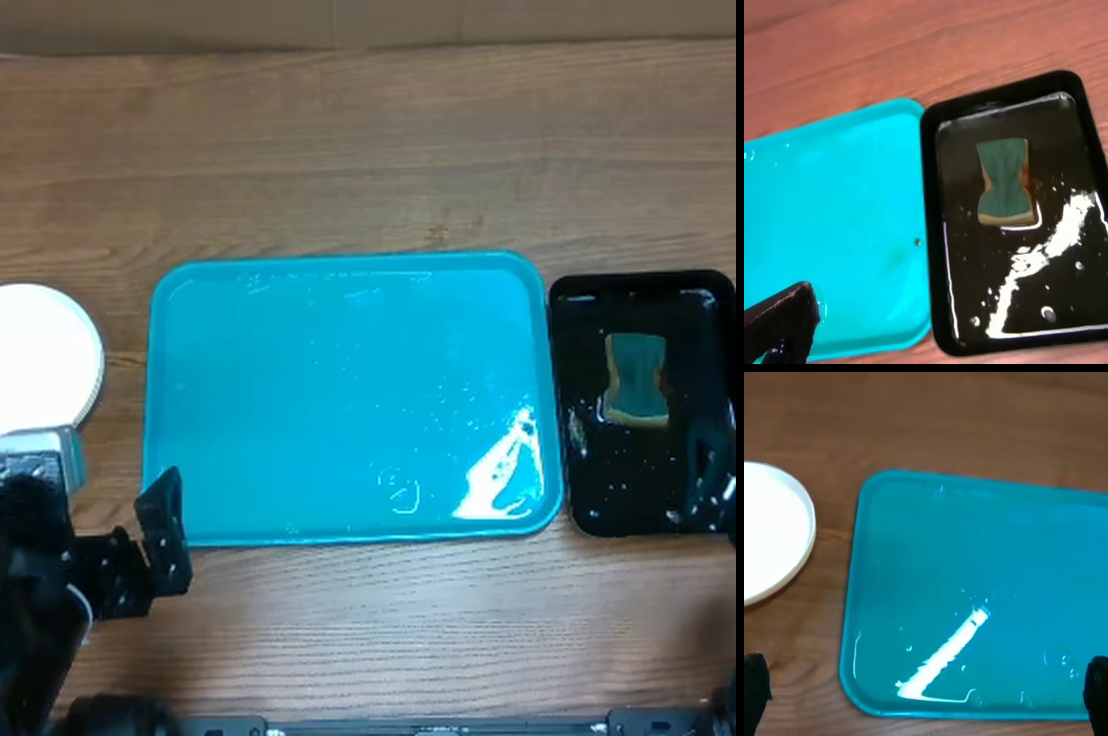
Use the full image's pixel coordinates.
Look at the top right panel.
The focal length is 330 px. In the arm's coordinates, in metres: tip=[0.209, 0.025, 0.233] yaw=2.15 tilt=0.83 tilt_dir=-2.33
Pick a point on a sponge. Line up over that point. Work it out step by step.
Sponge: at (1006, 181)
Where the gripper would land: (1035, 307)
Offset right in the picture ≈ -0.021 m
Offset up in the picture ≈ 0.124 m
Picture right, in the arm's axes = (cos(yaw), sin(yaw)) = (cos(2.15), sin(2.15)) = (-0.547, 0.837)
Picture up, in the arm's axes = (-sin(yaw), cos(yaw)) = (-0.837, -0.547)
Move = offset right × picture right + offset up × picture up = -0.021 × (-0.547, 0.837) + 0.124 × (-0.837, -0.547) = (-0.092, -0.085) m
Target = tip + move = (0.209, 0.025) + (-0.092, -0.085) = (0.117, -0.060) m
Length of the move = √((-0.092)² + (-0.085)²) = 0.125 m
Already lined up (within 0.02 m)? 0.125 ≥ 0.02, so no
